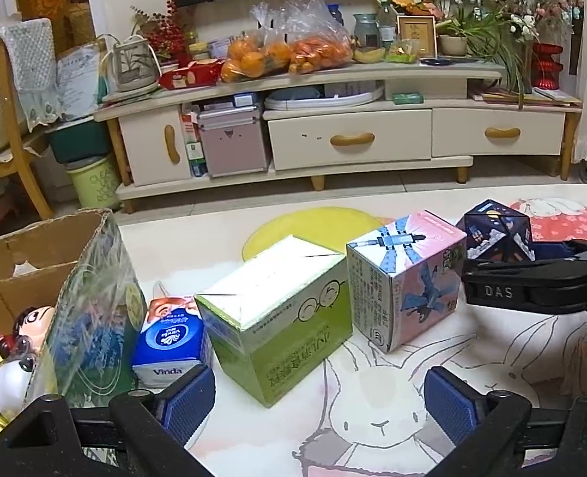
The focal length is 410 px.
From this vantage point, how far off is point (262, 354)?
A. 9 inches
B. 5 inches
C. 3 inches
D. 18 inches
A. 9 inches
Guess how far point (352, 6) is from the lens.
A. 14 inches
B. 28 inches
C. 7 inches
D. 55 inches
D. 55 inches
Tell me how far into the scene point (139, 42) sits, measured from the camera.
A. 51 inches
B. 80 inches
A. 51 inches
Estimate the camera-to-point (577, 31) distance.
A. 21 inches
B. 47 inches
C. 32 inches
B. 47 inches
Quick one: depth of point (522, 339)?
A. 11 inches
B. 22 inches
A. 11 inches
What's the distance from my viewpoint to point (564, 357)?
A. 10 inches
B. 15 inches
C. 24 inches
A. 10 inches
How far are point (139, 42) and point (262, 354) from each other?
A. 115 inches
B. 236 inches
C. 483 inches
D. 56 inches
D. 56 inches
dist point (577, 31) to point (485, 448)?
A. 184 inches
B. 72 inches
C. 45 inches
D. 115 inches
B. 72 inches
